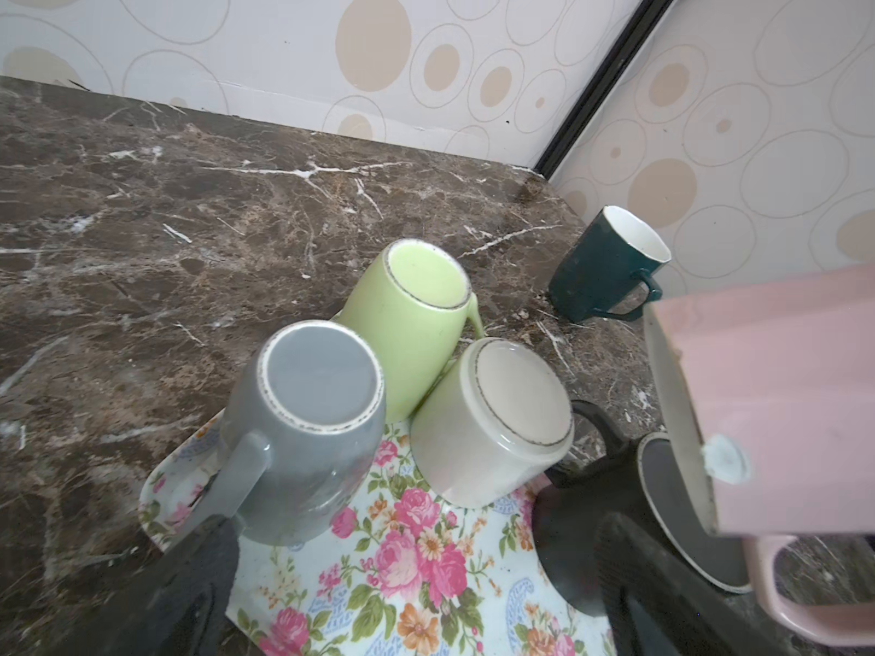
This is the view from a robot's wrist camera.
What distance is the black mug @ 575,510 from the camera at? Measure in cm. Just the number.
23.3
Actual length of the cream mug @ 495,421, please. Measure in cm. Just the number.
10.8
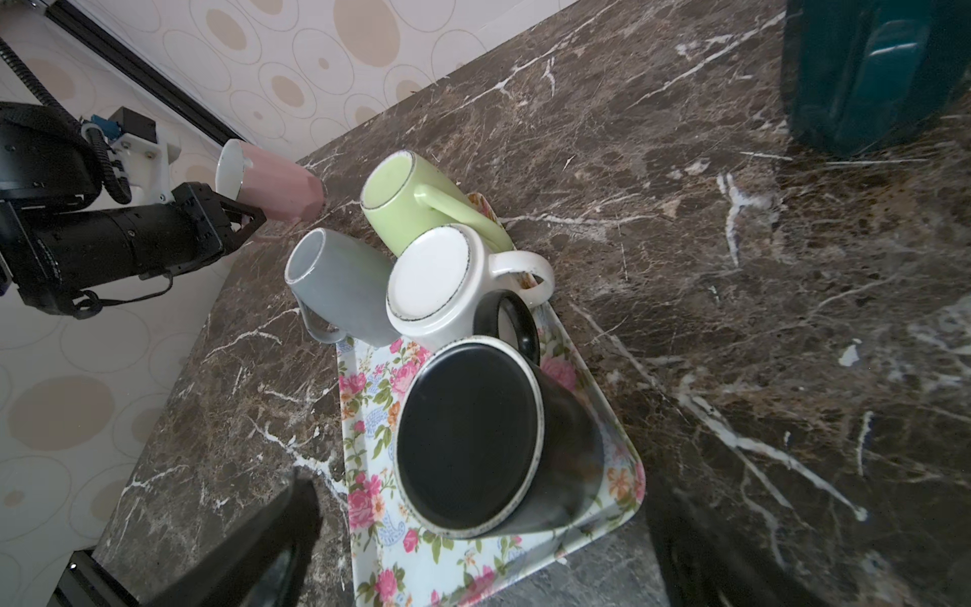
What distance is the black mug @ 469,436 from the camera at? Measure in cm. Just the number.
14.7
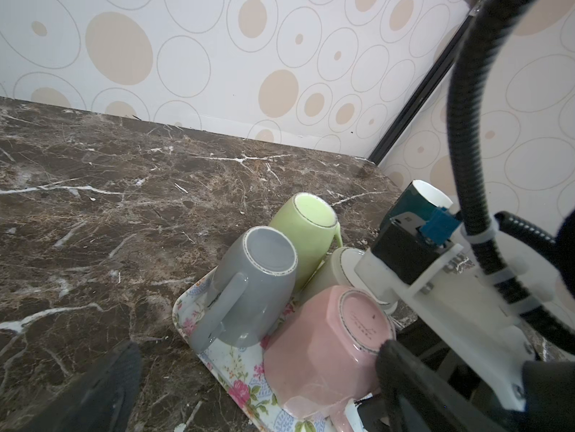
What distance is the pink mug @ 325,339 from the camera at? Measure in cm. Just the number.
17.6
